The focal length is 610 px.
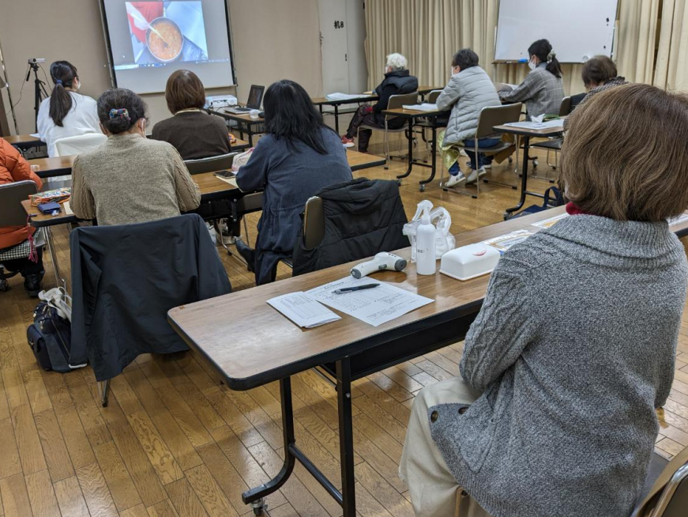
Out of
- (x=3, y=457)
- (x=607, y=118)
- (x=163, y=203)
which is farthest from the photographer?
(x=163, y=203)

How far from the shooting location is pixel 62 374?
2.74 m

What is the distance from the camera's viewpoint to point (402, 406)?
238 centimetres

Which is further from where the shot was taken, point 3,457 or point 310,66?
point 310,66

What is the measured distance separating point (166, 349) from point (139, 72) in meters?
6.72

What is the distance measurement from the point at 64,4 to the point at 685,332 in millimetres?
7797

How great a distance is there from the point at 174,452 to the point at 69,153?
2.84 meters

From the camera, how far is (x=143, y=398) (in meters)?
2.54

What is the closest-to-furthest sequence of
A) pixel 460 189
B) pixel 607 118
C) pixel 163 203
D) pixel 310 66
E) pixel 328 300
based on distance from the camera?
pixel 607 118, pixel 328 300, pixel 163 203, pixel 460 189, pixel 310 66

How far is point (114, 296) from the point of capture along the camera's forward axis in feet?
7.39

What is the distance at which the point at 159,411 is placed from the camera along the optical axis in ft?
8.00

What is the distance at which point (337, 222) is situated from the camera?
2120mm

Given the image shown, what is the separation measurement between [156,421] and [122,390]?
321mm

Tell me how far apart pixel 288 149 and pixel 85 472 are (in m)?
1.46

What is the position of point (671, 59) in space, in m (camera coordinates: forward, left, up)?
(6.10, -3.35, 2.03)

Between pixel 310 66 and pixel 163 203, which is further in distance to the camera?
pixel 310 66

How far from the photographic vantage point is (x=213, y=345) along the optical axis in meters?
1.39

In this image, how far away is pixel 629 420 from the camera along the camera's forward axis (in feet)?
3.43

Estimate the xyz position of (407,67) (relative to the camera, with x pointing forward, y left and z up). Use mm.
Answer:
(9100, -968, 2886)

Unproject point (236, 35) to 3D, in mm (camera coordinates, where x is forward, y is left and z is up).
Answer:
(8738, 1555, 3220)

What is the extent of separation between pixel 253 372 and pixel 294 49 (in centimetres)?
868

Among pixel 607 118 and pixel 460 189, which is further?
pixel 460 189

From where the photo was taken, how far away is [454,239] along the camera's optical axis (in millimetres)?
2000
